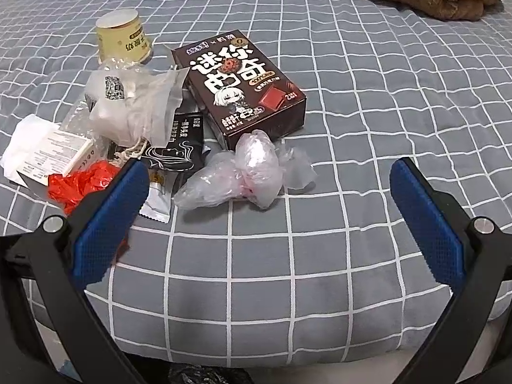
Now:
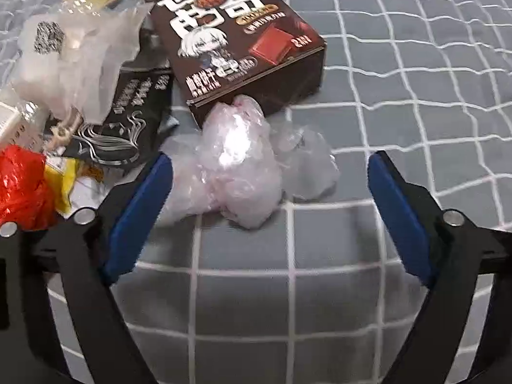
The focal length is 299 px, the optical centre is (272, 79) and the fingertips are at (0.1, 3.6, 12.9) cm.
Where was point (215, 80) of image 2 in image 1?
[239, 120]
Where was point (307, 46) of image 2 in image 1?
[294, 99]
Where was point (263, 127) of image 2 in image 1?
[272, 147]
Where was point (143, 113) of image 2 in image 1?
[189, 141]
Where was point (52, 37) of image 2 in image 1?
[118, 88]
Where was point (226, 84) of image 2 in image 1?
[246, 123]
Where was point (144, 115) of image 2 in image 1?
[190, 143]
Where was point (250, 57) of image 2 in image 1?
[260, 106]
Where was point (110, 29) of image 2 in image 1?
[164, 86]
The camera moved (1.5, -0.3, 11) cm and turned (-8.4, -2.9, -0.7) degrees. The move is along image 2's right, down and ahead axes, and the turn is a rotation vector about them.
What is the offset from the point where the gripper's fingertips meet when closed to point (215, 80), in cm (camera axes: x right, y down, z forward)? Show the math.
Match in image 1: (239, 120)
Lens distortion: small
Without the rotation = (239, 120) rotated by (8.4, 2.9, 0.7) degrees = (254, 76)
Disparity in x = 254 - 215 = 39 px
Pixels from centre = 254 - 272 = -18 px
Depth = (focal length · move right - pixels from centre · move ahead) / disparity = (299 · 1.5 - (-18) · 11) / 39 = (448.5 - (-198)) / 39 = 646.5 / 39 = 16.6 cm
Right of the camera = (x - centre x) · depth / focal length = (215 - 272) · 16.6 / 299 = -3.2 cm
Down from the camera = (y - centre y) · depth / focal length = (80 - 79) · 16.6 / 299 = 0.1 cm
Offset = (right, down, depth) - fingertips = (-3.2, 0.1, 16.6) - (0.1, 3.6, 12.9) = (-3.3, -3.5, 3.7) cm
Would the fingertips close on that exact spot? no
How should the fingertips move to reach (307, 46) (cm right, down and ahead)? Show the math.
Match in image 1: (294, 99)
Lens distortion: small
Without the rotation = (294, 99) rotated by (8.4, 2.9, 0.7) degrees = (309, 55)
Disparity in y = 55 - 46 = 9 px, too small to triangulate
Depth ≈ 17.9 cm
Right of the camera = (x - centre x) · depth / focal length = (307 - 272) · 17.9 / 299 = 2.1 cm
Down from the camera = (y - centre y) · depth / focal length = (46 - 79) · 17.9 / 299 = -2.0 cm
Offset = (right, down, depth) - fingertips = (2.1, -2.0, 17.9) - (0.1, 3.6, 12.9) = (2.0, -5.6, 5.0) cm
Would the fingertips close on that exact spot? no
